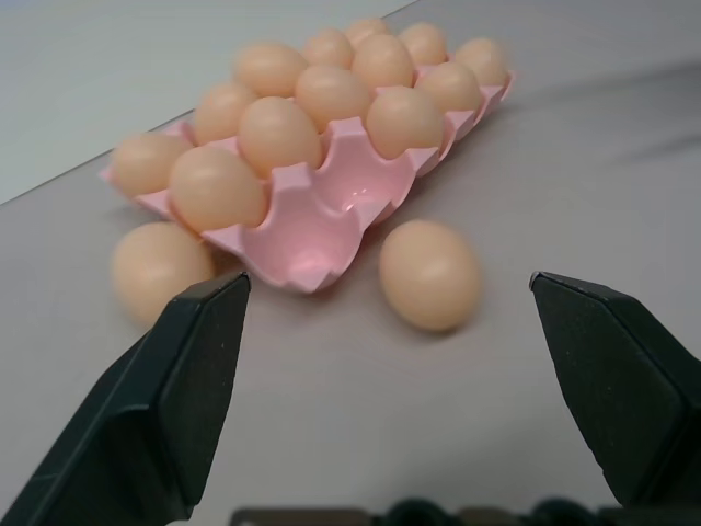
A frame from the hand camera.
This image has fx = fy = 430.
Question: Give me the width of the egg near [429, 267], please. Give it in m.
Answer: 0.038 m.

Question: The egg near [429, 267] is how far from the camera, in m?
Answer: 0.159 m.

